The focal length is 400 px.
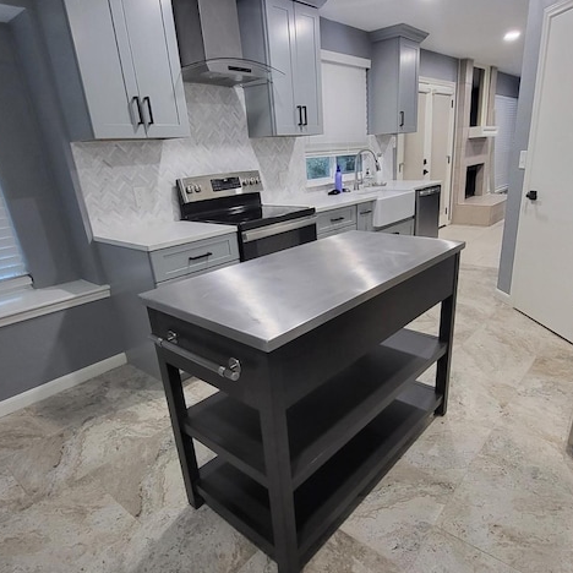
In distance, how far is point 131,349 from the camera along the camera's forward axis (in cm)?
279

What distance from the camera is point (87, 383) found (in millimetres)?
2682

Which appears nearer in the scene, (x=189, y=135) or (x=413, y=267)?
(x=413, y=267)

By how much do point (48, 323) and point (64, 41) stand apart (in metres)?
1.54

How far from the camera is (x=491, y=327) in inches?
117

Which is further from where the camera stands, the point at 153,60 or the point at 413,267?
the point at 153,60

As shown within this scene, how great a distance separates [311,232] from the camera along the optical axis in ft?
10.3

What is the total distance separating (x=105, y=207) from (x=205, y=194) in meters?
0.72

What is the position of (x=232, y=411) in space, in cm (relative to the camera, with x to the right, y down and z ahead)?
(-20, 47, 149)

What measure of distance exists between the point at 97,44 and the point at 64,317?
1545 mm

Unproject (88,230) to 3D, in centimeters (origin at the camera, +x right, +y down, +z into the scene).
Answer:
(-123, -34, 265)

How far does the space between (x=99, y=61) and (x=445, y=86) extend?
522 cm

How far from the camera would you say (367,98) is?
4.75m

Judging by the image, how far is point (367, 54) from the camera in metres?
4.56

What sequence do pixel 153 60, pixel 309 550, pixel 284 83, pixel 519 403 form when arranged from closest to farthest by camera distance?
pixel 309 550
pixel 519 403
pixel 153 60
pixel 284 83

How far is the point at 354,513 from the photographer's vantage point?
151cm

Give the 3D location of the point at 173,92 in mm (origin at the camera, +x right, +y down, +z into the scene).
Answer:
(-679, -1179, 2591)

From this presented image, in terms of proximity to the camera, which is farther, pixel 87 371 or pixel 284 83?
pixel 284 83

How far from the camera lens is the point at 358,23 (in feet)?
13.8

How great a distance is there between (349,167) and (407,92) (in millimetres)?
1049

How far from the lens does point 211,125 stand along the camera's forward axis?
319cm

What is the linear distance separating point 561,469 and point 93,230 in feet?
9.42

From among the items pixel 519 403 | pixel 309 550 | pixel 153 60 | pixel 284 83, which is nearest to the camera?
pixel 309 550
